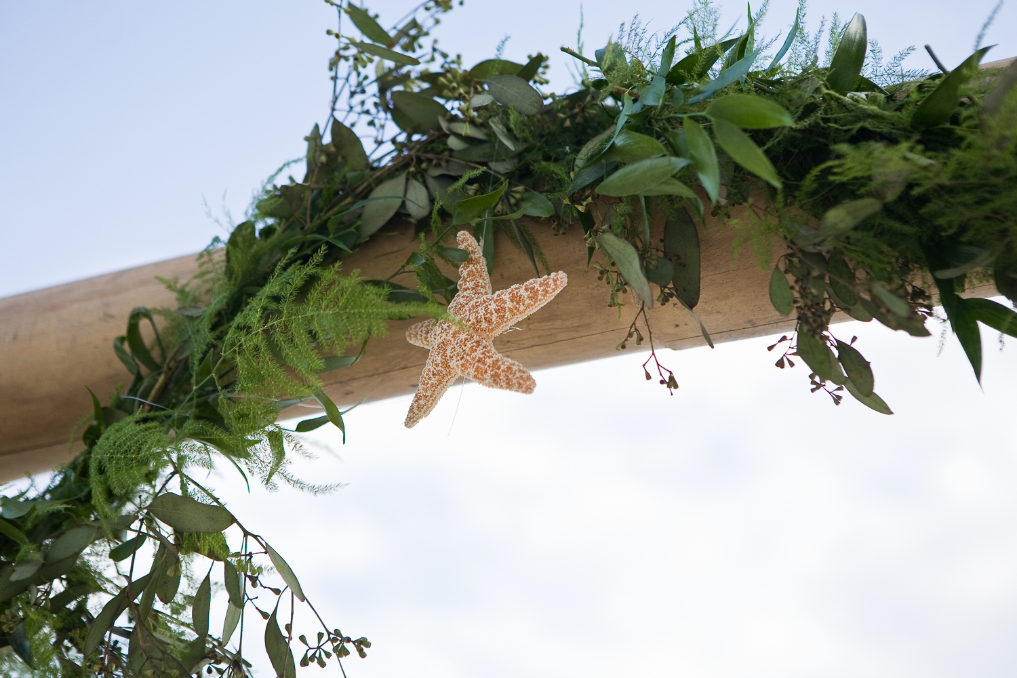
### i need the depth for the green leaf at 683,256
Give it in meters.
Around 0.50 m

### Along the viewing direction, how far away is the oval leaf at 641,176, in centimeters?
Around 44 cm

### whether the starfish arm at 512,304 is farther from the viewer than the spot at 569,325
No

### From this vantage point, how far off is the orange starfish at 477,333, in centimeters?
Around 50 cm

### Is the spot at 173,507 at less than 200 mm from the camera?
No

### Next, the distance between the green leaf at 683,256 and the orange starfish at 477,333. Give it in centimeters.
Around 13 cm

